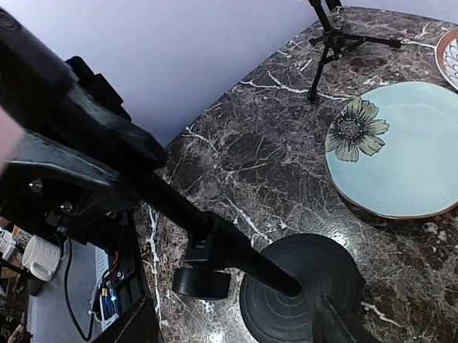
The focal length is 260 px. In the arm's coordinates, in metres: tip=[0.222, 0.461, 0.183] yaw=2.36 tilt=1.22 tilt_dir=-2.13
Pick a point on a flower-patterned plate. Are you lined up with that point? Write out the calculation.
Flower-patterned plate: pixel (406, 145)
Where the gripper would land, going straight down: (329, 337)
Gap right in the picture ~ 0.136 m
Gap up in the picture ~ 0.177 m
Picture right, in the arm's axes = (cos(yaw), sin(yaw)) = (cos(2.36), sin(2.36)) = (-0.710, 0.704)
Picture up, in the arm's axes = (-sin(yaw), cos(yaw)) = (-0.704, -0.710)
Move = gap right * picture right + gap up * picture up = 0.136 * (-0.710, 0.704) + 0.177 * (-0.704, -0.710) = (-0.221, -0.030) m
New position = tip + move = (0.222, 0.461) + (-0.221, -0.030) = (0.001, 0.431) m
Length of the move = sqrt((-0.221)**2 + (-0.030)**2) = 0.223 m
Lined up (within 0.02 m)? 0.223 >= 0.02, so no
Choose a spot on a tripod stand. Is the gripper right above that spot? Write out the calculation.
Tripod stand: pixel (332, 38)
Where the gripper would land, going straight down: (329, 337)
Gap right in the picture ~ 0.123 m
Gap up in the picture ~ 0.394 m
Picture right, in the arm's axes = (cos(yaw), sin(yaw)) = (cos(2.36), sin(2.36)) = (-0.710, 0.704)
Picture up, in the arm's axes = (-sin(yaw), cos(yaw)) = (-0.704, -0.710)
Move = gap right * picture right + gap up * picture up = 0.123 * (-0.710, 0.704) + 0.394 * (-0.704, -0.710) = (-0.365, -0.193) m
New position = tip + move = (0.222, 0.461) + (-0.365, -0.193) = (-0.143, 0.268) m
Length of the move = sqrt((-0.365)**2 + (-0.193)**2) = 0.413 m
Lined up (within 0.02 m)? 0.413 >= 0.02, so no
